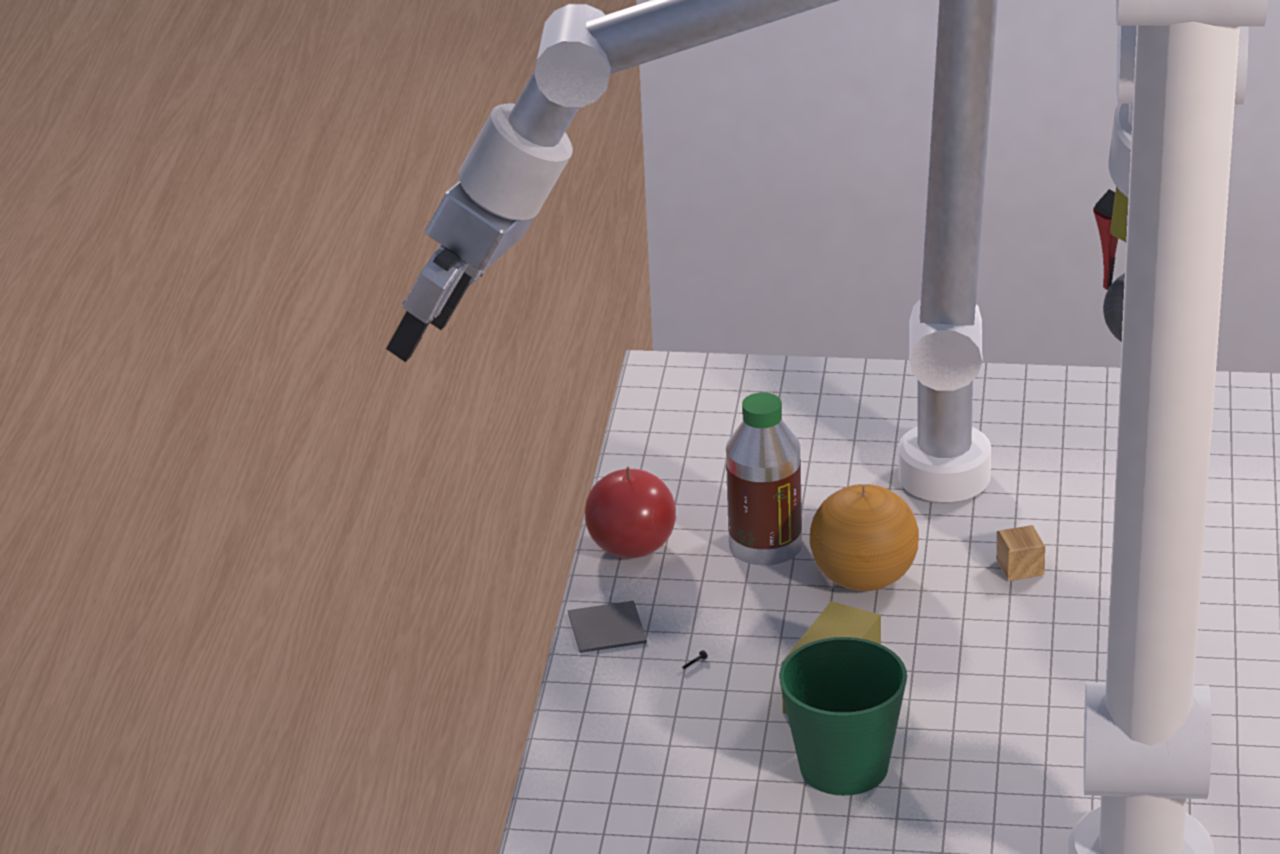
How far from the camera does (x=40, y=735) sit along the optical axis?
12.507ft

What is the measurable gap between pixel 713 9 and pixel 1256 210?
2.311ft

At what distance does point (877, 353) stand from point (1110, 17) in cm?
39.8

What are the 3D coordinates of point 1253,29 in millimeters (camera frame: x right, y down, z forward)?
(517, -335, 2865)

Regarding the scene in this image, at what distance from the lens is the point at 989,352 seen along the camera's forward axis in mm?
3076

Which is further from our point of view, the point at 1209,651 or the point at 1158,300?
the point at 1209,651

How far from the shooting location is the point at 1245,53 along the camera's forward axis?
2.135m

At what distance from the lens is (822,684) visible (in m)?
2.398

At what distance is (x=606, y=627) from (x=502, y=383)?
1.860 meters

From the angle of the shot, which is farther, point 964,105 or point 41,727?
point 41,727

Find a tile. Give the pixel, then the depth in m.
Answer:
[607,626], 2.542 m

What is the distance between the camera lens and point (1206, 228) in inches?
76.20

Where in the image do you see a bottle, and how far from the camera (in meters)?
(764,484), 2.561 meters

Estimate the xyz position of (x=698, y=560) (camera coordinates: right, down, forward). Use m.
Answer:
(0.045, 0.103, 2.612)

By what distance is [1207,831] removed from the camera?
227.6 centimetres

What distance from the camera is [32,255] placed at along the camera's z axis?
470.7cm

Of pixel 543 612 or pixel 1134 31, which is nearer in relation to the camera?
pixel 1134 31

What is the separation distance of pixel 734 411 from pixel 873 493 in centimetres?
26.6

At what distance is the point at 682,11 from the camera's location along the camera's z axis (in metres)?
2.467
